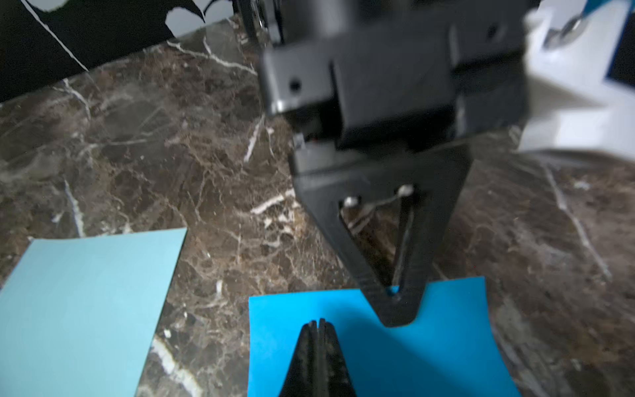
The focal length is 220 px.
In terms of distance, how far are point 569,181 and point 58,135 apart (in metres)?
0.487

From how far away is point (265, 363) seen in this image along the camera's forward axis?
0.358ft

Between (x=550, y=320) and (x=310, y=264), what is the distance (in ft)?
0.410

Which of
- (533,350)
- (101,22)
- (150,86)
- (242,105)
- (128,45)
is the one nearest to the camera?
(533,350)

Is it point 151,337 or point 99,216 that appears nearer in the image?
point 151,337

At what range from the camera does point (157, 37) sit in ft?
1.401

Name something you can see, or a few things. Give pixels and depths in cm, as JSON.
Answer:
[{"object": "blue paper", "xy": [395, 357], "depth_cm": 10.4}]

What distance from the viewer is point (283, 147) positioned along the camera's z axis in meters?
0.204

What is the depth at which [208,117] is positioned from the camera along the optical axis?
245mm

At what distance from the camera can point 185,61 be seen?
1.110ft

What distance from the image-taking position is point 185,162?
20.7 centimetres

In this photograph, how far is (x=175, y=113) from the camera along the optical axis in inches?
10.10

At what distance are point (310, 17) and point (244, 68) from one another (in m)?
0.287

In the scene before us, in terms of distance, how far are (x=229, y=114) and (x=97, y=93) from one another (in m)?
0.225

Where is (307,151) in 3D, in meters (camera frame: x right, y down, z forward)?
(-0.002, -0.017, 0.079)

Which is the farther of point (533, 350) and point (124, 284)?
point (124, 284)

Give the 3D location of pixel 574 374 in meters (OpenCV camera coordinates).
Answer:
(0.116, 0.070, 0.098)

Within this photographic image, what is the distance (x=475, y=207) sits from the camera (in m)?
0.149
